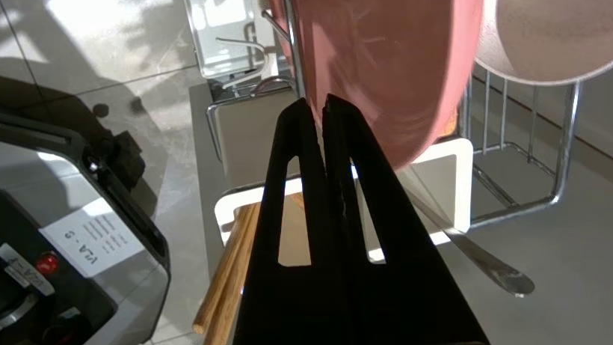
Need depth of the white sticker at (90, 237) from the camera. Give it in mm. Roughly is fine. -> Its depth is about 640 mm.
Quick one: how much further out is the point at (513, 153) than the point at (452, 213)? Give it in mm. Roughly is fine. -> Estimated 69 mm.
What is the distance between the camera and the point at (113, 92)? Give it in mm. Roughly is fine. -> Its depth is about 803 mm.
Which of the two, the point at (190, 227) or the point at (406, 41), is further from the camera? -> The point at (190, 227), I'd say.
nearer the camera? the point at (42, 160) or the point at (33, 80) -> That would be the point at (42, 160).
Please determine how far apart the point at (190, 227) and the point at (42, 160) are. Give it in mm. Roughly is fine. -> Straight line: 423 mm.
